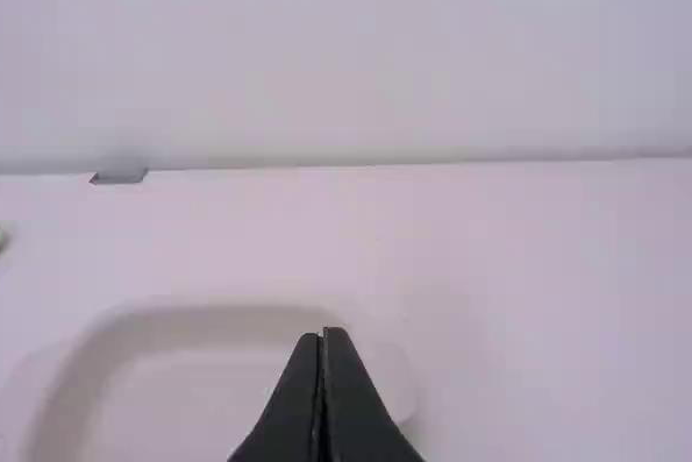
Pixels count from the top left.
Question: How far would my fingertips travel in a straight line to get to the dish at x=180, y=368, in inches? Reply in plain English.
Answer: The straight-line distance between the gripper tips and the dish at x=180, y=368 is 10.3 inches.

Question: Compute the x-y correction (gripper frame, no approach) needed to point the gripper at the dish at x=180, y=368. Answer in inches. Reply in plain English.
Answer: The in-plane displacement from the gripper axis to the dish at x=180, y=368 amounts to 3.9 inches to the left and 7.1 inches down.

